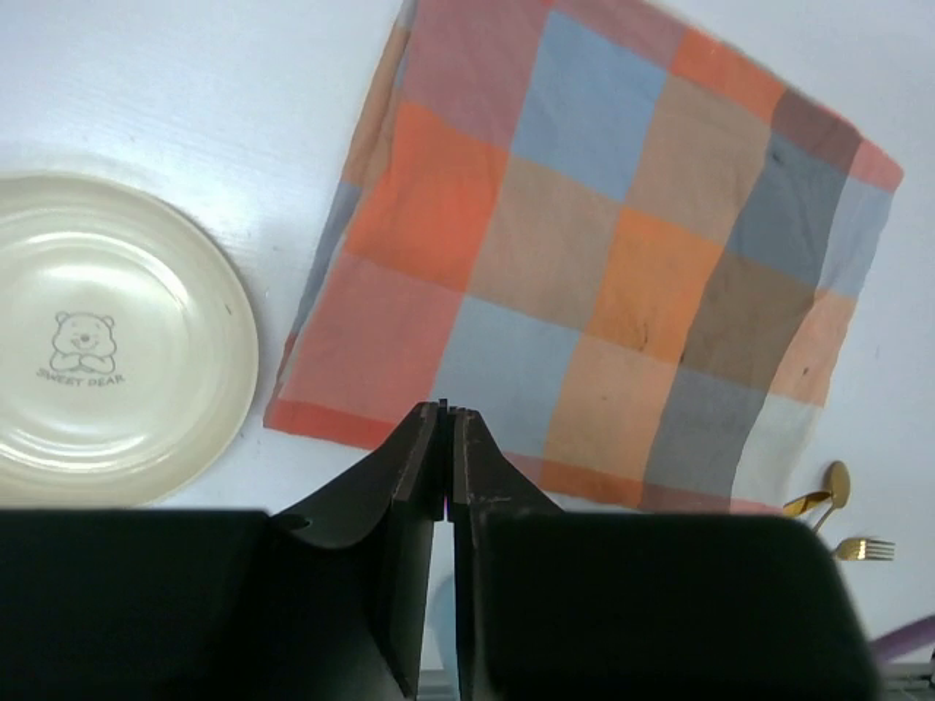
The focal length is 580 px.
(1) Tell me whether the plate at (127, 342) is left or right of the end effector.
Solution: left
(2) Tell me whether the cloth at (602, 234) is left or right of the end effector.
Solution: right
(3) How far does the plate lie from the point of view of this shot?
Solution: Its depth is about 0.347 metres.
(4) if the hand moves 0.4 metres straight ahead, does it still fall short of the cloth at (602, 234)
Solution: no
